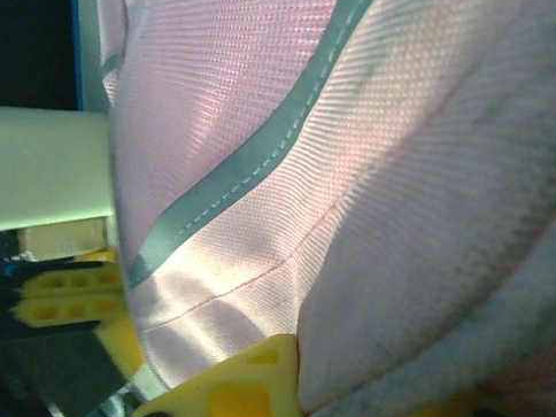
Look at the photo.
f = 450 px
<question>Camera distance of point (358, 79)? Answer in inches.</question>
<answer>3.3 in</answer>
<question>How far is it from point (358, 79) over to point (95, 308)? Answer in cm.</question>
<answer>17.0 cm</answer>
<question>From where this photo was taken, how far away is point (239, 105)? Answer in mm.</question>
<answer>125 mm</answer>
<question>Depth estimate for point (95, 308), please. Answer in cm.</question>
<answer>20.7 cm</answer>
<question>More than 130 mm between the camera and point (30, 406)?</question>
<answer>Yep</answer>
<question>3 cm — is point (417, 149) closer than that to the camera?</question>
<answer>Nope</answer>
